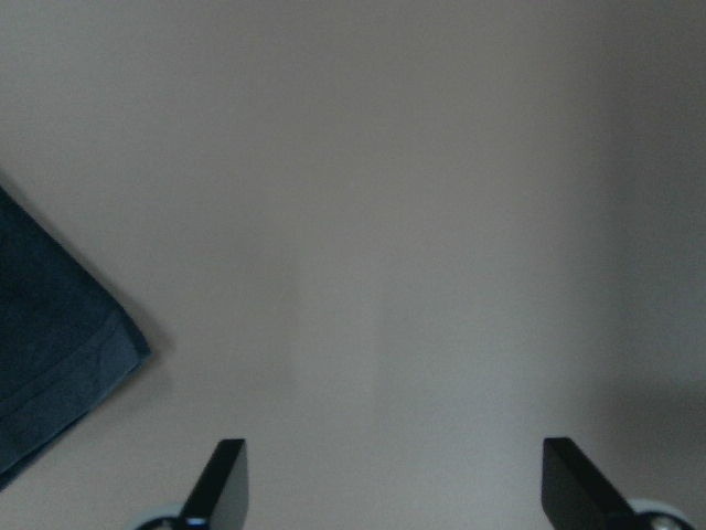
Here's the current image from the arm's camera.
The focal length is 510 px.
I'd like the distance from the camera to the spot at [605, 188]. about 26.1 cm
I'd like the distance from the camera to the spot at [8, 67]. about 20.9 cm
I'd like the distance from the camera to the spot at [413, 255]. about 23.5 cm
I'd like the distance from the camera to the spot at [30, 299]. about 19.4 cm
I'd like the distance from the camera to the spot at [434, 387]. about 23.1 cm
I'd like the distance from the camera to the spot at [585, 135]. about 26.1 cm
